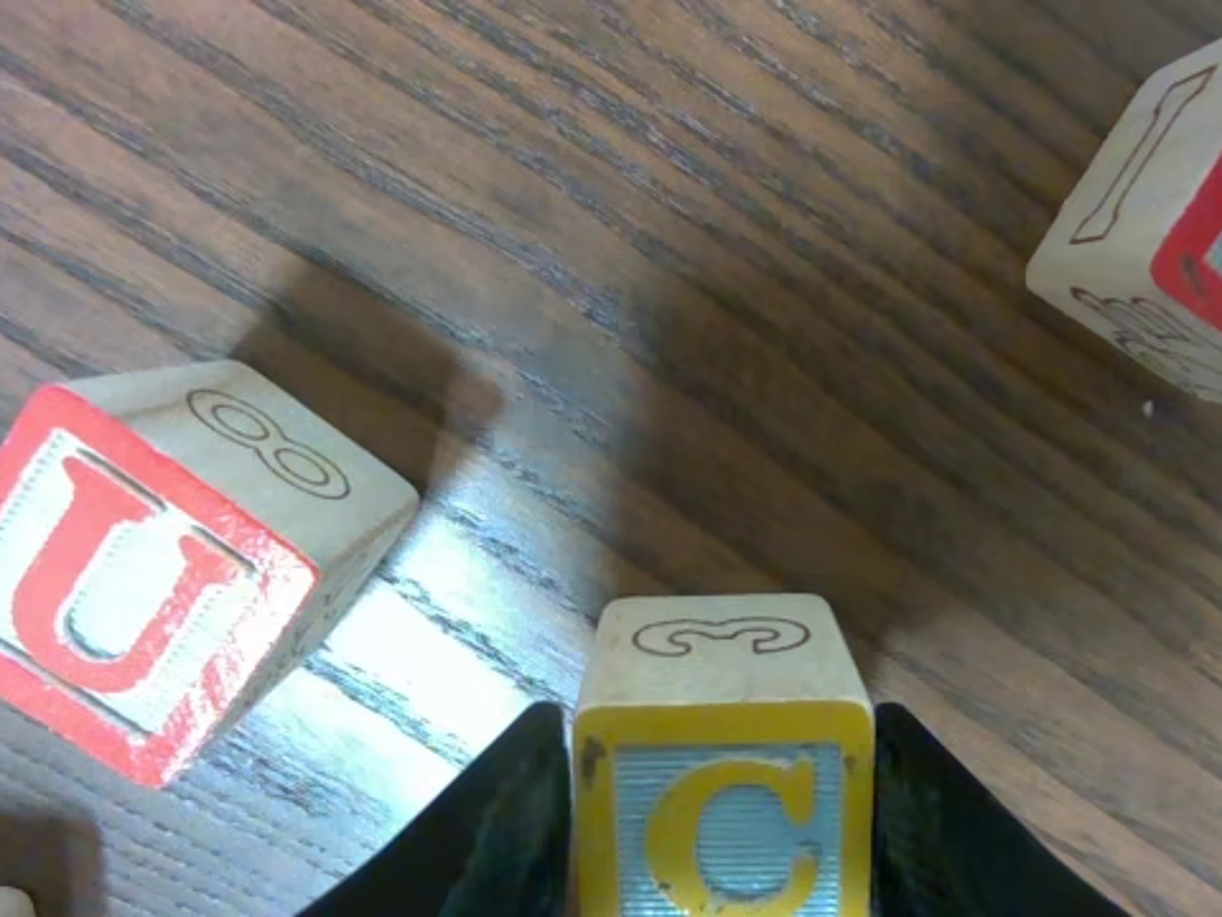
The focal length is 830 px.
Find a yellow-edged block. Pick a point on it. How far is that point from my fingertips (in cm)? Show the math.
Where the fingertips would meet: at (698, 752), depth ≈ 9.5 cm
Yellow-edged block: at (726, 722), depth ≈ 7.7 cm
Forward = object depth − fingertip depth = 7.7 − 9.5 = -1.8 cm
Right of the fingertips ≈ 0.3 cm
Down from the fingertips ≈ -0.9 cm
Distance = √(forward² + right² + down²) = √((-1.8)² + 0.3² + (-0.9)²) = 2.0 cm
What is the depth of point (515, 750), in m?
0.082
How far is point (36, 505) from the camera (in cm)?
7.5
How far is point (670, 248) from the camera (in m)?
0.101
